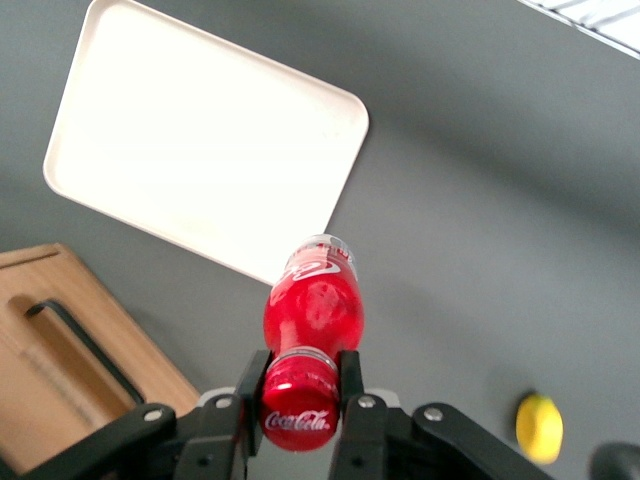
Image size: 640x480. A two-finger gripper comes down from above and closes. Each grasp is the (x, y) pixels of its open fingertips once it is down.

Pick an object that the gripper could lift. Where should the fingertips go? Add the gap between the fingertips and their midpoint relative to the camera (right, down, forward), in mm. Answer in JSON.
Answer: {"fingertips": [[512, 415], [562, 438]], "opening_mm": 77, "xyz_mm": [288, 252, 515]}

